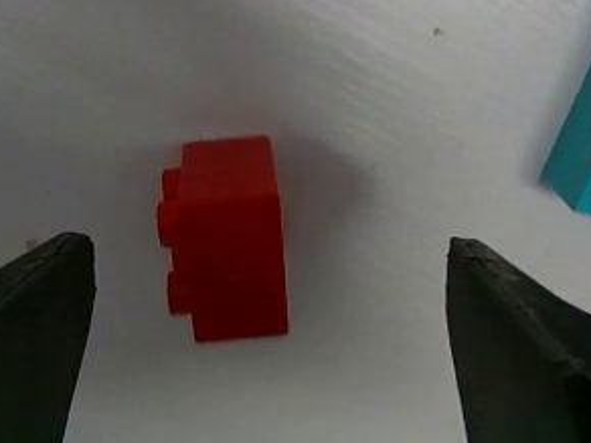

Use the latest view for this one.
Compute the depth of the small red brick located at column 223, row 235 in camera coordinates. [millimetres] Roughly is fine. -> It's about 151 mm away.
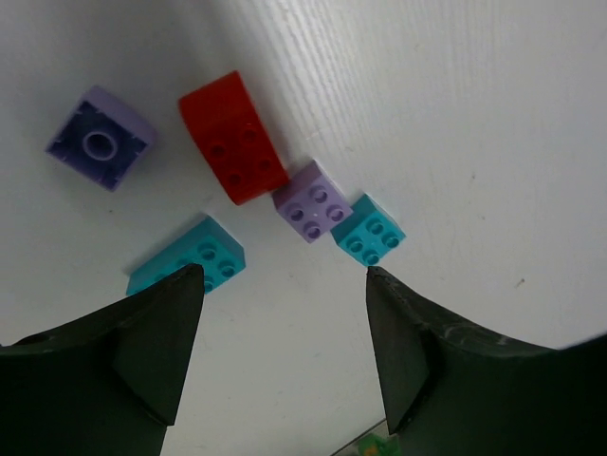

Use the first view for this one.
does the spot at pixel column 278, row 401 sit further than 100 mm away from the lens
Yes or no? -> Yes.
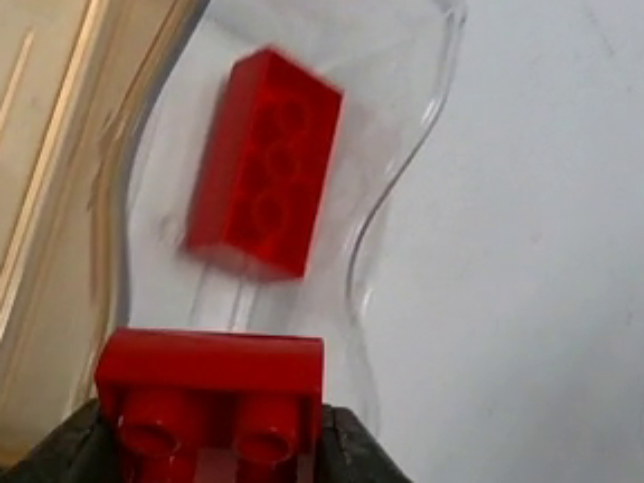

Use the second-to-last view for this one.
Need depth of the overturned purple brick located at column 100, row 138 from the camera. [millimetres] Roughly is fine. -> Close to 161 mm.
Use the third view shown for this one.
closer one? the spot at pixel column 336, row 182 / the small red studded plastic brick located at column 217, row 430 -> It looks like the small red studded plastic brick located at column 217, row 430 is nearer.
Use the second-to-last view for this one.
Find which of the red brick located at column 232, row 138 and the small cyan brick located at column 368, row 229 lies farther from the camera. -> The small cyan brick is further.
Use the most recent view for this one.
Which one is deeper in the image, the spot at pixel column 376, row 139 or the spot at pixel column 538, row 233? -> The spot at pixel column 538, row 233 is further away.
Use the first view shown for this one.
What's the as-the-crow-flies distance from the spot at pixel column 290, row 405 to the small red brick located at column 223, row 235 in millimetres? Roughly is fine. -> It's about 75 mm.
